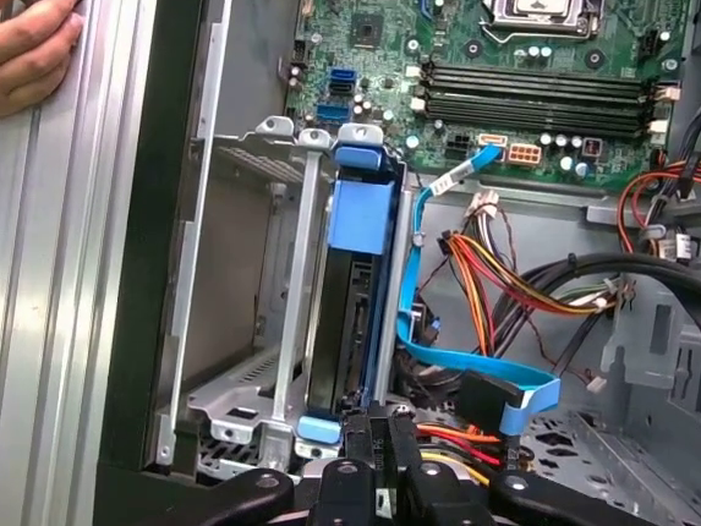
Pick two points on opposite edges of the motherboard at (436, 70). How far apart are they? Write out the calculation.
Actual span ≈ 25.2 cm
Opposite edges: (284, 70), (680, 70)
Apparent span = 680 − 284 = 396 px
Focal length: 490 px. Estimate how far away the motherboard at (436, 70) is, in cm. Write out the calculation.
Depth = focal length × actual span ÷ apparent span = 490 × 25.2 ÷ 396 = 31.2 cm
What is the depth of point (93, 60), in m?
0.380
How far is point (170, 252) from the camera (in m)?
0.181
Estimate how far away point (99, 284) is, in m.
0.377
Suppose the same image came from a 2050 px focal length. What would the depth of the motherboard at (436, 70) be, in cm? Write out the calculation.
Depth = focal length × actual span ÷ apparent span = 2050 × 25.2 ÷ 396 = 130.5 cm
